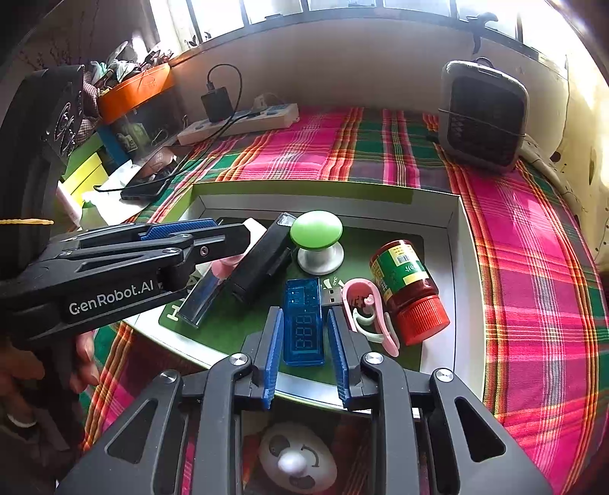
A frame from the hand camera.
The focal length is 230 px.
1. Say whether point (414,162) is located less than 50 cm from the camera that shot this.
Yes.
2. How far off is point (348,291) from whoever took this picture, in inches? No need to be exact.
5 in from the camera.
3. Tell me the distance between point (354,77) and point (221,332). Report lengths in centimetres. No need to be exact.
Around 47 cm, point to point.
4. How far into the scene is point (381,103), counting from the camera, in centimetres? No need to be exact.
The depth is 37 cm.
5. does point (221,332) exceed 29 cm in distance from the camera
No.
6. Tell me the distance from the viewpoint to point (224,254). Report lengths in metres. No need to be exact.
Approximately 0.13 m.
